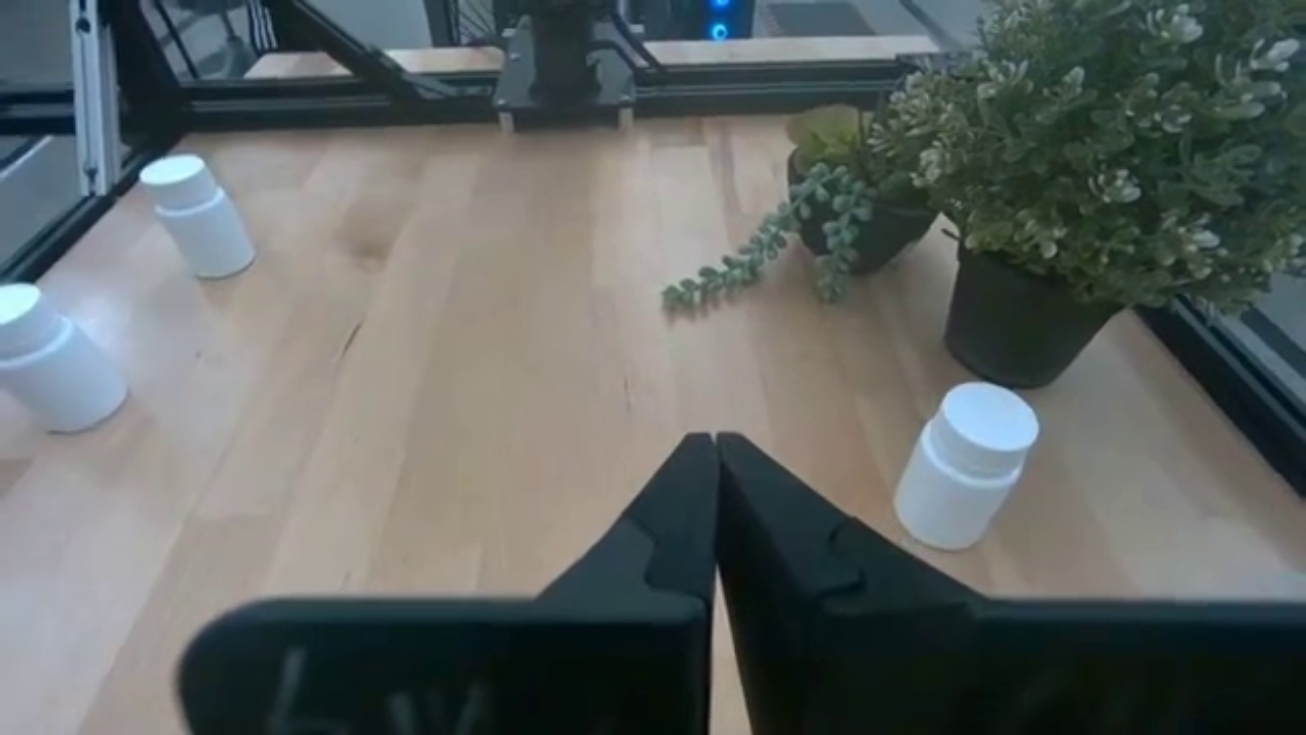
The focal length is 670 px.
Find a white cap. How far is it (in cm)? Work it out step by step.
Pixel: (178, 180)
Edges: (154, 195), (206, 169)
Apparent span = √((206 − 154)² + (195 − 169)²) = 58 px
True span ≈ 3.3 cm
Depth = focal length × true span / apparent span = 670 × 3.3 / 58 = 38.1 cm
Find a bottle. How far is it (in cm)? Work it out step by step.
Pixel: (964, 470)
Edges: (917, 442), (1011, 489)
Apparent span = √((1011 − 917)² + (489 − 442)²) = 105 px
True span ≈ 4.0 cm
Depth = focal length × true span / apparent span = 670 × 4.0 / 105 = 25.5 cm
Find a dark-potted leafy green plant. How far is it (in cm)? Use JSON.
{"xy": [1113, 162], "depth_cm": 23.5}
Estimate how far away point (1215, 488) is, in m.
0.315
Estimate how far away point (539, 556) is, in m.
0.295
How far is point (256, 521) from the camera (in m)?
0.308
